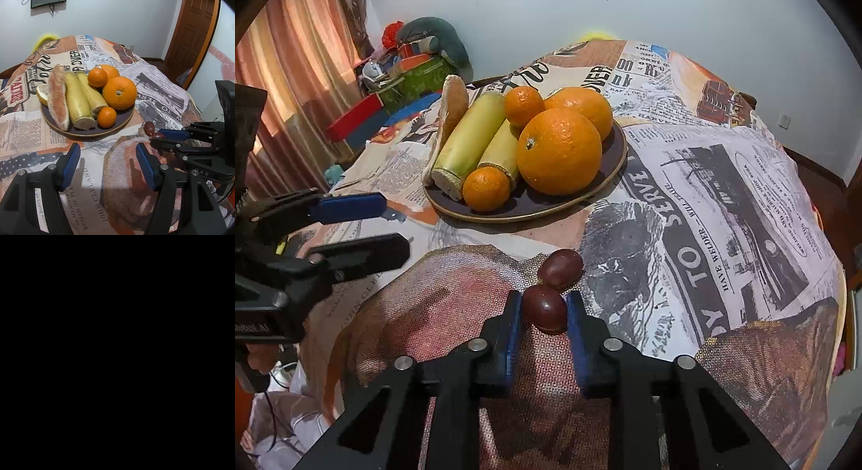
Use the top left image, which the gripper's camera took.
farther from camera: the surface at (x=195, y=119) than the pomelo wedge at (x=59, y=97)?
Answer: yes
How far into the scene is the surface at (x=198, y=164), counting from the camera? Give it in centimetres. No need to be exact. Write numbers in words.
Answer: nine centimetres
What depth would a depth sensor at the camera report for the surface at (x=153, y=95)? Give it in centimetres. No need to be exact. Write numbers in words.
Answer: twenty-seven centimetres
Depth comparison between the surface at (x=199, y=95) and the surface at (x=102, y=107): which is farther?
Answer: the surface at (x=199, y=95)
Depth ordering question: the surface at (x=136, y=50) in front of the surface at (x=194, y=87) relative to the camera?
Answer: no
